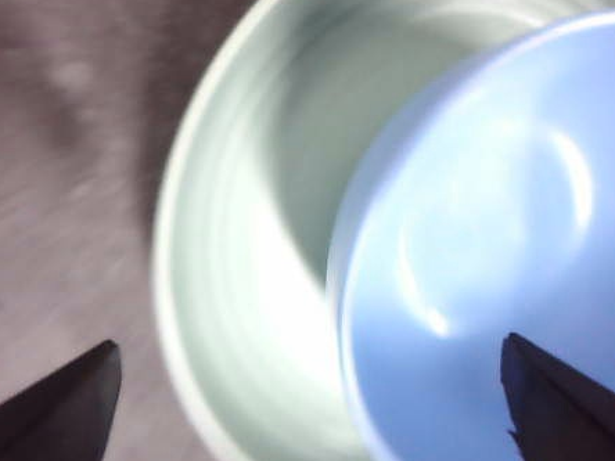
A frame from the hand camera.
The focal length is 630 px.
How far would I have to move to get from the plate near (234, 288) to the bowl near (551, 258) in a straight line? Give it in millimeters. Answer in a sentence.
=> The actual distance between the plate near (234, 288) and the bowl near (551, 258) is close to 105 millimetres.
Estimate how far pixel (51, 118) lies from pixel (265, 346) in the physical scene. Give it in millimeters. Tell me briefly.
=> Pixel (265, 346) and pixel (51, 118) sit about 90 millimetres from each other.
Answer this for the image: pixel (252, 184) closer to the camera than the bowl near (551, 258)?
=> Yes.
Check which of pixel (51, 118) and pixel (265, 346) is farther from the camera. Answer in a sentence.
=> Between pixel (265, 346) and pixel (51, 118), the one that lies farther from the camera is pixel (265, 346).
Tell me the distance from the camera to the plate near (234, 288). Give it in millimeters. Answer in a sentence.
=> The estimated depth of the plate near (234, 288) from the camera is 185 millimetres.
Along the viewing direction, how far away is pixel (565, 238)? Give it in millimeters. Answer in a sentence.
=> Relative to the camera, pixel (565, 238) sits at a depth of 206 millimetres.
